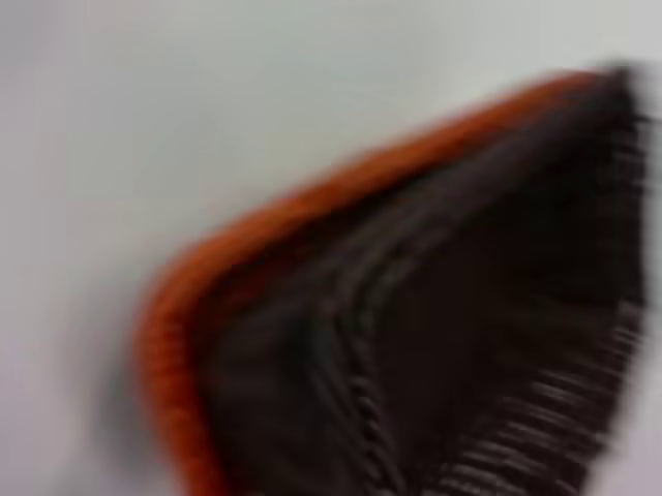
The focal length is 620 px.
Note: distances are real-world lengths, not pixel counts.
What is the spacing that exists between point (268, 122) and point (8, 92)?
0.103 m

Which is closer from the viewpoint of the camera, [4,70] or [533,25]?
[4,70]

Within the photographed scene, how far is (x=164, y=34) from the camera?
0.250 meters

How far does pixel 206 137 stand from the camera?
0.268 meters

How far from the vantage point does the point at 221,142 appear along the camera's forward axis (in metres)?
0.272

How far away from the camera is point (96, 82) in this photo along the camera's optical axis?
0.796 feet

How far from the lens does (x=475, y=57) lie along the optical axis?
13.59 inches

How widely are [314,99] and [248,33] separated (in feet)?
0.147

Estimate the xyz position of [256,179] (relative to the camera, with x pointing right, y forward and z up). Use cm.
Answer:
(-3.7, 28.5, 3.2)

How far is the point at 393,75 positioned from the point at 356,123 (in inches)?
1.27

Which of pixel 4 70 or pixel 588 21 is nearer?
pixel 4 70

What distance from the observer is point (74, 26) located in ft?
0.779

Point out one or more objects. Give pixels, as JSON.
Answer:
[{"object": "brown basket", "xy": [446, 351]}]

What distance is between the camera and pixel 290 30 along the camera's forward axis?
27.8 cm

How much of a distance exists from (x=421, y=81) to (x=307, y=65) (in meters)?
0.071

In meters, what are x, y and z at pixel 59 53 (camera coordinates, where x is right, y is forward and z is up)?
(-0.104, 0.236, 0.073)

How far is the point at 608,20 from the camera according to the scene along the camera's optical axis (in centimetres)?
39.3
